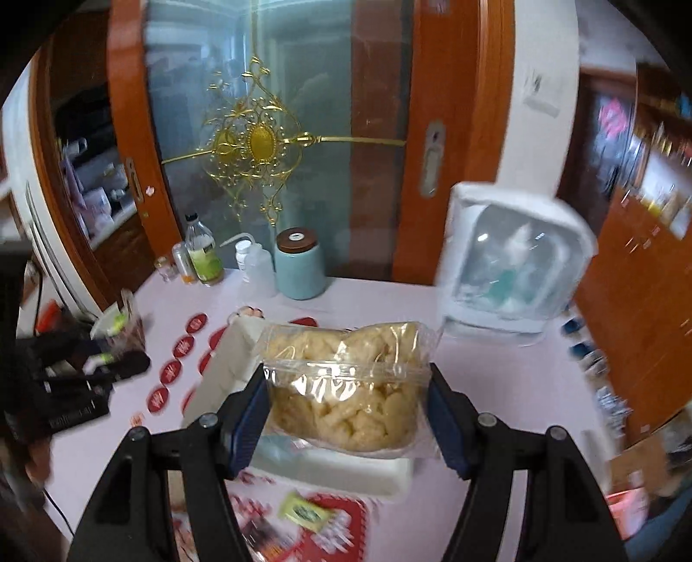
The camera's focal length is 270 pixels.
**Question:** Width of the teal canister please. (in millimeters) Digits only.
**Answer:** 104

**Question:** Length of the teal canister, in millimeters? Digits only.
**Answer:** 161

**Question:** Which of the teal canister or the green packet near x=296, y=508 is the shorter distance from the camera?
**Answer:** green packet

